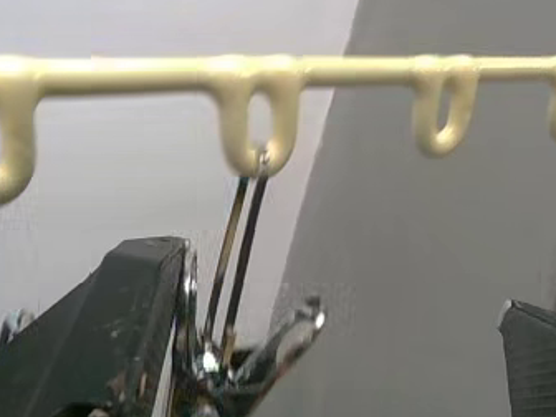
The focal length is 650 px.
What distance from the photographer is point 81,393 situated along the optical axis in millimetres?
64

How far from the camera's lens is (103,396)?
6.3cm

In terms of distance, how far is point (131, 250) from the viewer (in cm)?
9.0

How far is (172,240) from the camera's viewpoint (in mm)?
99

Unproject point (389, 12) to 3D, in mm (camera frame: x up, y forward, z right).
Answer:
(269, 915, 154)

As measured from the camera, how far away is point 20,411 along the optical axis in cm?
6.3

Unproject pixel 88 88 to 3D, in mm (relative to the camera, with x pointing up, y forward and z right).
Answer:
(19, 105, -30)

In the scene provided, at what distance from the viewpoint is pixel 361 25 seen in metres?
0.95

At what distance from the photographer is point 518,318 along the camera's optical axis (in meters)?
0.10

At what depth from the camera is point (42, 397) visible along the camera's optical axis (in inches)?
2.52

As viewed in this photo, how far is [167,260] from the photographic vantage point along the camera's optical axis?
0.09 m
